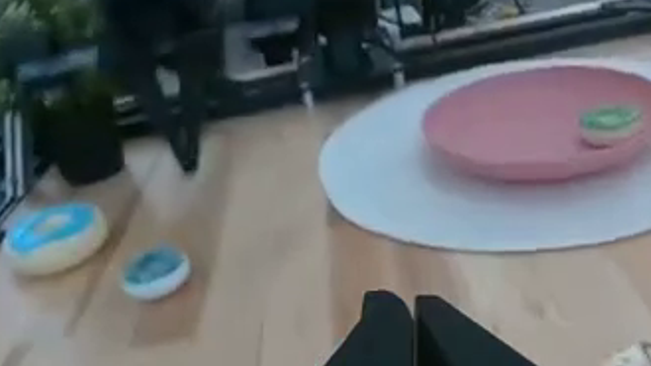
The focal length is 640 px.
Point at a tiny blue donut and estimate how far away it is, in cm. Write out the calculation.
Position in the image: (155, 275)
Endpoints: (126, 288), (186, 258)
Apparent span = √((186 - 126)² + (288 - 258)²) = 67 px
Actual span ≈ 4.5 cm
Depth = focal length · actual span / apparent span = 640 · 4.5 / 67 = 43.0 cm
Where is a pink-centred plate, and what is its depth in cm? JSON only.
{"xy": [501, 123], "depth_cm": 56.6}
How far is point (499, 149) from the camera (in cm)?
53.3
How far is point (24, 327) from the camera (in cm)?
45.1
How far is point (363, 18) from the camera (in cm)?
73.5
